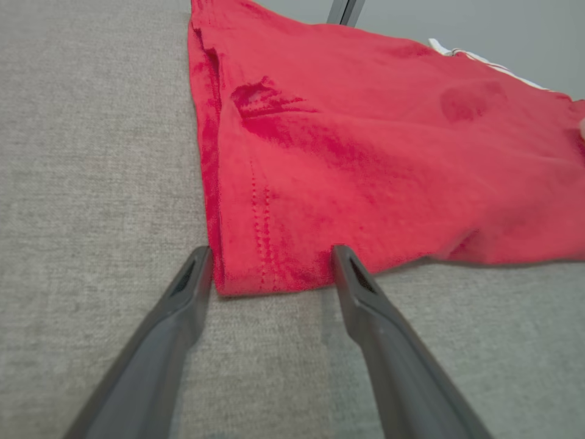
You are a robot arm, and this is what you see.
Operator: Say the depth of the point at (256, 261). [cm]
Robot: 9.6
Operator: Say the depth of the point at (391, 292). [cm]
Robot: 11.2
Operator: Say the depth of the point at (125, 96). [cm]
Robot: 13.8
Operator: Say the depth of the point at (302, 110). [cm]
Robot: 14.2
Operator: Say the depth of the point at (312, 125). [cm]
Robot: 13.2
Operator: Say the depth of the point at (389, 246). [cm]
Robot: 11.5
